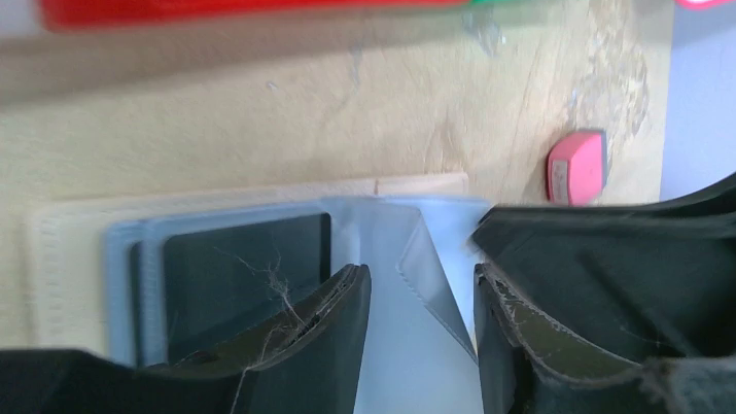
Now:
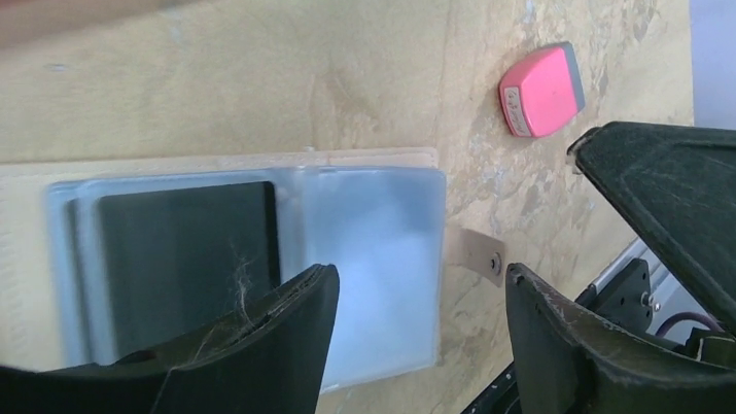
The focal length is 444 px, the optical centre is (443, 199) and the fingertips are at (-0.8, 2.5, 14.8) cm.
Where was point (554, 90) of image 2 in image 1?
[591, 168]
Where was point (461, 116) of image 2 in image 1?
[519, 179]
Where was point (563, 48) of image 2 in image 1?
[600, 135]
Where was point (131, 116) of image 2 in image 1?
[309, 137]
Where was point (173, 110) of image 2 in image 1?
[337, 137]
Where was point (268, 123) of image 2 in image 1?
[397, 160]
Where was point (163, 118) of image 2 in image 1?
[329, 143]
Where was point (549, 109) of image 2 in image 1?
[585, 183]
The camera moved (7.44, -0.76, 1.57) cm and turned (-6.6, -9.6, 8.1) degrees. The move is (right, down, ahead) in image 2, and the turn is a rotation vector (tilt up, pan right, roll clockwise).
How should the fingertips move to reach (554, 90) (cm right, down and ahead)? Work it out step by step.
In image 1: (591, 168)
Lens distortion: small
Without the rotation = (591, 168) rotated by (6.6, 9.6, -8.1) degrees = (673, 83)
Shift in x = 673 - 554 = 119 px
Pixels from centre = 673 - 443 = 230 px
Depth = (focal length * move right - pixels from centre * move ahead) / shift = (444 * 7.44 - 230 * 1.57) / 119 = (3303.36 - 361.1) / 119 = 2942.26 / 119 = 24.7 cm
Right of the camera = (x - centre x) * depth / focal length = (554 - 443) * 24.7 / 444 = 6.2 cm
Down from the camera = (y - centre y) * depth / focal length = (90 - 199) * 24.7 / 444 = -6.1 cm
Offset = (right, down, depth) - fingertips = (6.2, -6.1, 24.7) - (-0.8, 2.5, 14.8) = (7.0, -8.6, 9.9) cm
Between the fingers? no
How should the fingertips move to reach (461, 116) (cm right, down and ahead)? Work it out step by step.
In image 1: (519, 179)
Lens distortion: small
Without the rotation = (519, 179) rotated by (6.6, 9.6, -8.1) degrees = (592, 109)
Shift in x = 592 - 461 = 131 px
Pixels from centre = 592 - 443 = 149 px
Depth = (focal length * move right - pixels from centre * move ahead) / shift = (444 * 7.44 - 149 * 1.57) / 131 = (3303.36 - 233.93) / 131 = 3069.43 / 131 = 23.4 cm
Right of the camera = (x - centre x) * depth / focal length = (461 - 443) * 23.4 / 444 = 0.9 cm
Down from the camera = (y - centre y) * depth / focal length = (116 - 199) * 23.4 / 444 = -4.4 cm
Offset = (right, down, depth) - fingertips = (0.9, -4.4, 23.4) - (-0.8, 2.5, 14.8) = (1.7, -6.9, 8.6) cm
Between the fingers? no
